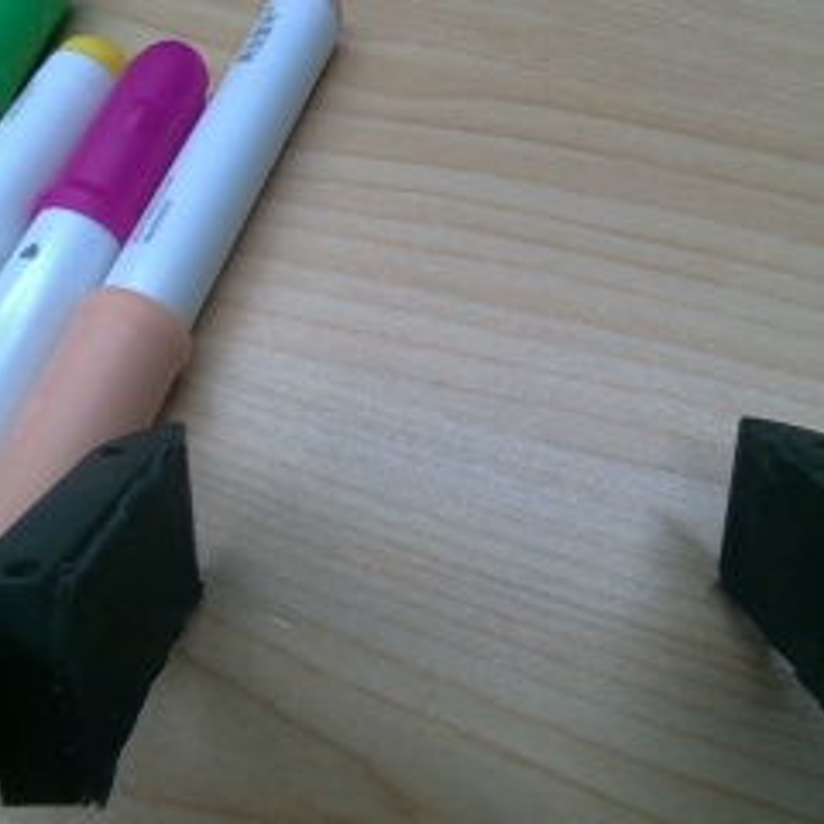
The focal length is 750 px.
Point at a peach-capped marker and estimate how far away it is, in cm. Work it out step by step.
Location: (121, 351)
Edges: (105, 283), (188, 332)
Size in pixels = sqrt((188 - 105)**2 + (332 - 283)**2) = 96 px
Physical size ~ 1.5 cm
Depth = focal length * physical size / size in pixels = 750 * 1.5 / 96 = 11.7 cm
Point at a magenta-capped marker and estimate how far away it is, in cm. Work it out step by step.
Location: (128, 149)
Edges: (97, 118), (168, 166)
Size in pixels = sqrt((168 - 97)**2 + (166 - 118)**2) = 86 px
Physical size ~ 1.5 cm
Depth = focal length * physical size / size in pixels = 750 * 1.5 / 86 = 13.1 cm
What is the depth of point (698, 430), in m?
0.12
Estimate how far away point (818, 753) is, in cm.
9.4
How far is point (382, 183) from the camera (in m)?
0.14
